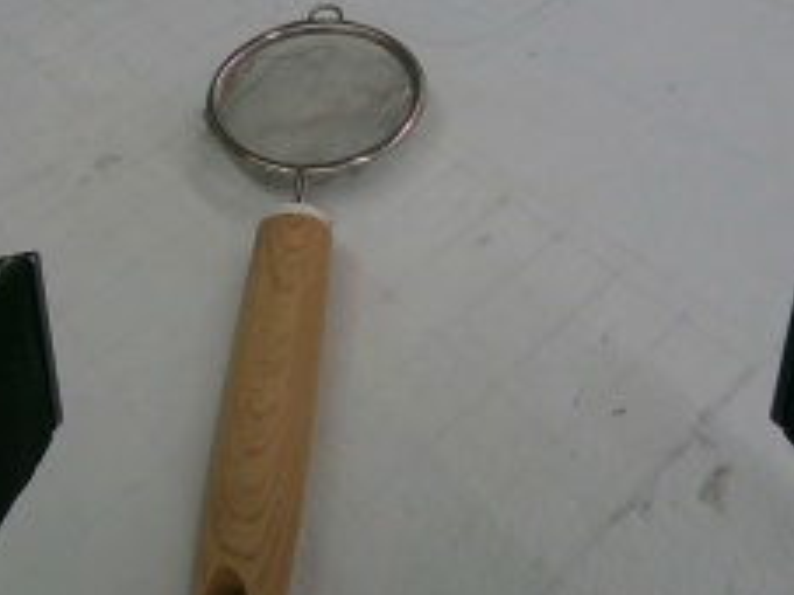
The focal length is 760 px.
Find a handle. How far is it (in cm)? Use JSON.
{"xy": [264, 439], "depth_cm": 16.4}
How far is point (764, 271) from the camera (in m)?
0.191
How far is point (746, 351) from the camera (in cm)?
17.7
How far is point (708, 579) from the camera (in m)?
0.148
